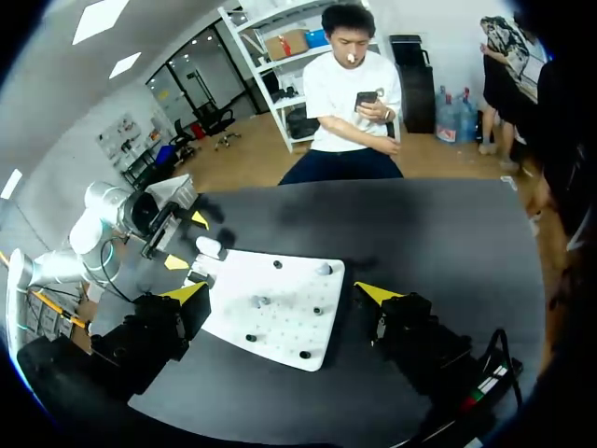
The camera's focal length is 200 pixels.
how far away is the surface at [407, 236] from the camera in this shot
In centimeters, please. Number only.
25.9
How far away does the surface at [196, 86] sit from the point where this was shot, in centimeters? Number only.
356.3
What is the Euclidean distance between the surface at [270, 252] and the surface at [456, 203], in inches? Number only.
13.6
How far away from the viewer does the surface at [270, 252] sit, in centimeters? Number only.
33.9
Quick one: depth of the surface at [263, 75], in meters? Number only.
1.651
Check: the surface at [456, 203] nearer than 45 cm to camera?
Yes
